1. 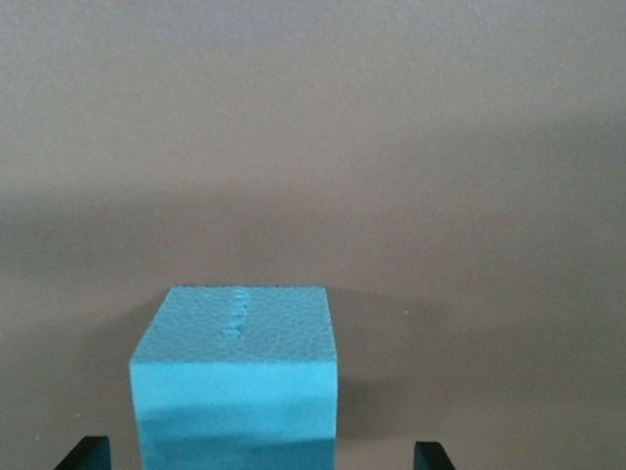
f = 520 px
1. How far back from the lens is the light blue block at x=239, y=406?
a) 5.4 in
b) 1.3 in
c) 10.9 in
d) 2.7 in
a) 5.4 in
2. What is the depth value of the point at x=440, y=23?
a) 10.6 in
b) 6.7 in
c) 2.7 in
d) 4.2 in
b) 6.7 in
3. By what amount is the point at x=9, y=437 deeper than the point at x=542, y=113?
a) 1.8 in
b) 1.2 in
b) 1.2 in
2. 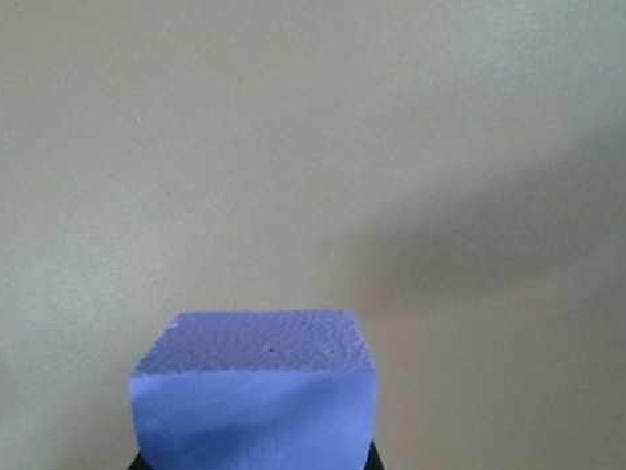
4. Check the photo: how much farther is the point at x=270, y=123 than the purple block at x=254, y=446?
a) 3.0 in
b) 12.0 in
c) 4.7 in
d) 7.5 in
d) 7.5 in
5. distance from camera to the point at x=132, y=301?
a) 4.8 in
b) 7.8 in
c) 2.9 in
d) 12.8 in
d) 12.8 in
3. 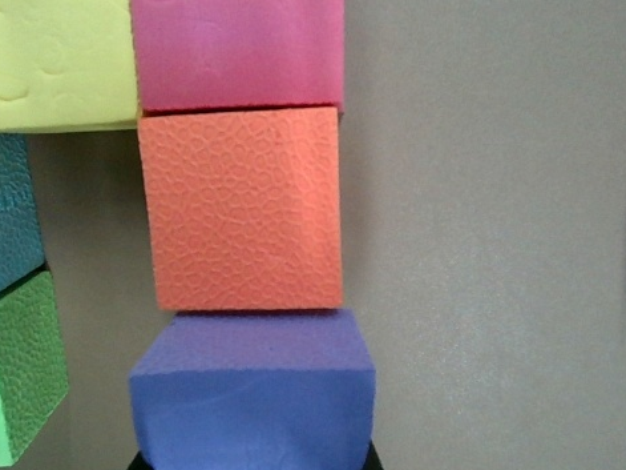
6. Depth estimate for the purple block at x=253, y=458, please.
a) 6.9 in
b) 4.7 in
b) 4.7 in
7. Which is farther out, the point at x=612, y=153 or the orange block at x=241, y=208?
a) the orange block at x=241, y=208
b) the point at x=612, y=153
b) the point at x=612, y=153
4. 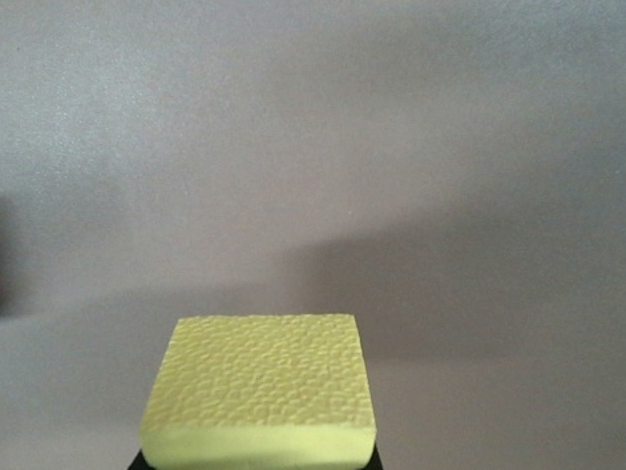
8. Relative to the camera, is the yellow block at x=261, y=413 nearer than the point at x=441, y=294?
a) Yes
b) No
a) Yes
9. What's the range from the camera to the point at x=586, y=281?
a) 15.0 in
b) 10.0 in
b) 10.0 in
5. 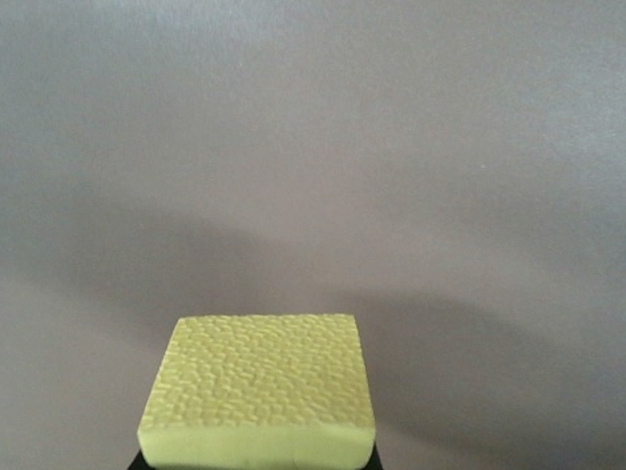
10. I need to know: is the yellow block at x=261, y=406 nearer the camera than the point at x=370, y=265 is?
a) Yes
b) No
a) Yes
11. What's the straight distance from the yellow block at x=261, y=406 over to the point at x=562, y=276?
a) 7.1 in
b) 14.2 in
a) 7.1 in
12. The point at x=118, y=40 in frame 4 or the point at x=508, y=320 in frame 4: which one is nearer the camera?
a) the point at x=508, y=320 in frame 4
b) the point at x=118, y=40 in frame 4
b) the point at x=118, y=40 in frame 4
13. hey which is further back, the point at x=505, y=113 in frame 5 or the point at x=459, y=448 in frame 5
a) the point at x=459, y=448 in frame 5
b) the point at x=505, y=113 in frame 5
a) the point at x=459, y=448 in frame 5
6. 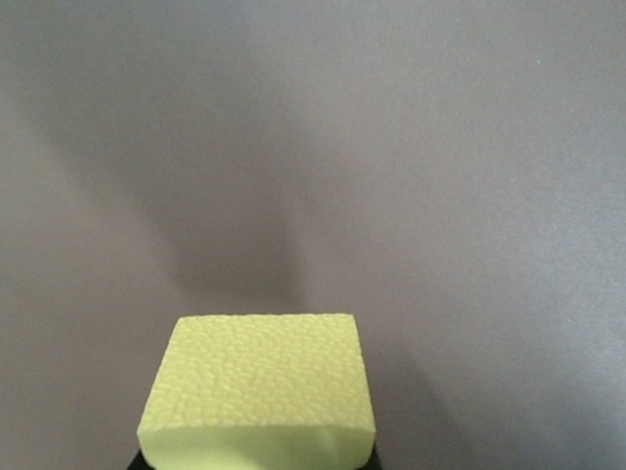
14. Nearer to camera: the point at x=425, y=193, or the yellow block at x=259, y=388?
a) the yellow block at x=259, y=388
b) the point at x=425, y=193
a) the yellow block at x=259, y=388
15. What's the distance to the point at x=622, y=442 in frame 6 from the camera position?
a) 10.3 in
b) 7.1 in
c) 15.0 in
a) 10.3 in
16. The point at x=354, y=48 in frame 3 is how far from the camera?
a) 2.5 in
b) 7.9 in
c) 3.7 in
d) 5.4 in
b) 7.9 in
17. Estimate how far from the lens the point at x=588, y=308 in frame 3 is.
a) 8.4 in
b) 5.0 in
a) 8.4 in
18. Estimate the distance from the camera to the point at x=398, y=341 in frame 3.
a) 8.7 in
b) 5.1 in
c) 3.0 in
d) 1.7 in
a) 8.7 in
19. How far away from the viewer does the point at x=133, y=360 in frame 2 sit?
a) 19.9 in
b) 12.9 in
b) 12.9 in
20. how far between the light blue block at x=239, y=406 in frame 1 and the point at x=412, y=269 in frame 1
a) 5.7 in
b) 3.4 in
b) 3.4 in
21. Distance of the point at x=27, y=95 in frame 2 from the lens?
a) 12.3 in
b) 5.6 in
a) 12.3 in
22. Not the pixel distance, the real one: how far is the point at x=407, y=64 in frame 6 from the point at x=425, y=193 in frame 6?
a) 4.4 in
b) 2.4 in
b) 2.4 in
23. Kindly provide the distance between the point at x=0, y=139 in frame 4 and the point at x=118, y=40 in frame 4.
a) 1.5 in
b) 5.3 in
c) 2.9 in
c) 2.9 in
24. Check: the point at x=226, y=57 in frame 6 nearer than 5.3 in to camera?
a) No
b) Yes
a) No
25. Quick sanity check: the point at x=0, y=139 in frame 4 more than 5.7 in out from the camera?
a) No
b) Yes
b) Yes
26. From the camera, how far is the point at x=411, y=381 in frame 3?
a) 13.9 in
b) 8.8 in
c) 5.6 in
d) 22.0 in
b) 8.8 in
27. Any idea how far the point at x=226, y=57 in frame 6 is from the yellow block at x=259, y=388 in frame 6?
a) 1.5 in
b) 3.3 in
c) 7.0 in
c) 7.0 in
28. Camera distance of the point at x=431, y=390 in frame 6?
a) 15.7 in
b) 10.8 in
b) 10.8 in
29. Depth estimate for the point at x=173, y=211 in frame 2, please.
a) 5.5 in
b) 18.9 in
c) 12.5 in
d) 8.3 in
c) 12.5 in
